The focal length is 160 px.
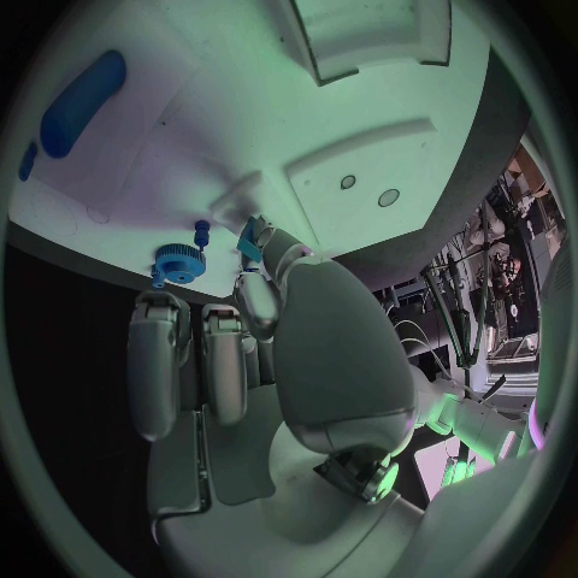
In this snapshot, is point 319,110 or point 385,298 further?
point 385,298

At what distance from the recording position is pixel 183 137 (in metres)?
0.065

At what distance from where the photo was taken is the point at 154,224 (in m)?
0.113

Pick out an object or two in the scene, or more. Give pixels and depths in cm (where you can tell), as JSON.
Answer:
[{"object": "blue gear", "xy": [178, 260], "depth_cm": 15.3}, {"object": "long blue bar", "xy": [81, 101]}]

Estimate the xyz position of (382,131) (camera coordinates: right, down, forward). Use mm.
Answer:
(62, -81, 74)

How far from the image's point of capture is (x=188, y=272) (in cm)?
16.3

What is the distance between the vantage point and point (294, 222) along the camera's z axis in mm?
149

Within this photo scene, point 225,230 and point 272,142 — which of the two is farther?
point 225,230

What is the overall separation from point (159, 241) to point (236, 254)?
0.090m

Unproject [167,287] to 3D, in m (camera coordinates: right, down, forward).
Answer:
(-0.210, -0.002, 0.244)

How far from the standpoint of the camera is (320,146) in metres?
0.088

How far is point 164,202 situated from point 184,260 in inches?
2.58

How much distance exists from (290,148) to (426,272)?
620 mm

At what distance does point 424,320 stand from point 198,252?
5.068ft

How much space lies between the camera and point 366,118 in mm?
70

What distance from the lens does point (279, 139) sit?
8.2 centimetres

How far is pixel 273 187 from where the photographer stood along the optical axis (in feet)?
0.369

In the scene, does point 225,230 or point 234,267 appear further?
point 234,267
